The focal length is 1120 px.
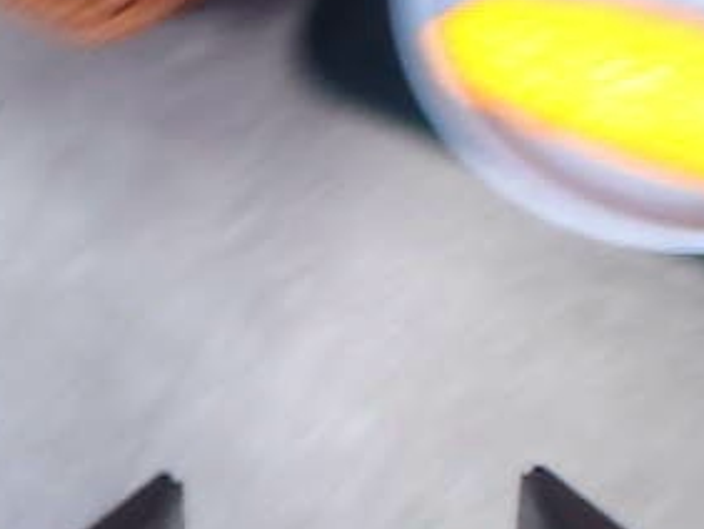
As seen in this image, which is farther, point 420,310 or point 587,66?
point 420,310

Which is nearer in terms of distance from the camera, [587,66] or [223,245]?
[587,66]

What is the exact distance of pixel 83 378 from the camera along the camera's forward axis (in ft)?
1.36

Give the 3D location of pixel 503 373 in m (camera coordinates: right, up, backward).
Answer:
(0.048, -0.034, -0.358)

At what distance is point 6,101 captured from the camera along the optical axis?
45.8 cm

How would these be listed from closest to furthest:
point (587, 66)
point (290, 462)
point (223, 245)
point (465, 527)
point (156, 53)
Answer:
1. point (587, 66)
2. point (465, 527)
3. point (290, 462)
4. point (223, 245)
5. point (156, 53)

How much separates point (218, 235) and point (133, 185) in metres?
0.04

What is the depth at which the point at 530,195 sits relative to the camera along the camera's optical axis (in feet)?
1.14

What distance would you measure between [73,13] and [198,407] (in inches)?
5.62

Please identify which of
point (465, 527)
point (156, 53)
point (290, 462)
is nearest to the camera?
point (465, 527)

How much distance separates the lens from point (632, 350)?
345mm

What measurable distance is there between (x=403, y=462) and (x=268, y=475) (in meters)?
0.05

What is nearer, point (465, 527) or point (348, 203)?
point (465, 527)

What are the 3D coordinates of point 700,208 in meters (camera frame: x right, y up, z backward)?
(0.104, 0.017, -0.336)

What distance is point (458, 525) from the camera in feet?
1.16

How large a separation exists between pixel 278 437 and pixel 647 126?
6.27 inches

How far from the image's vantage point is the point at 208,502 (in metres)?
0.39

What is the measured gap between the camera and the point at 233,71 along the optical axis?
42.1 centimetres

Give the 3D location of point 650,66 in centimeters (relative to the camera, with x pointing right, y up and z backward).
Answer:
(8.4, 5.6, -31.6)

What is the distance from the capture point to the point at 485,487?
13.85 inches

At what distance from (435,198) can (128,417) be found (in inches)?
5.33

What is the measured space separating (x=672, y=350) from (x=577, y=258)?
0.04 metres

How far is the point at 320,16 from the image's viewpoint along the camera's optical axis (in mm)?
408
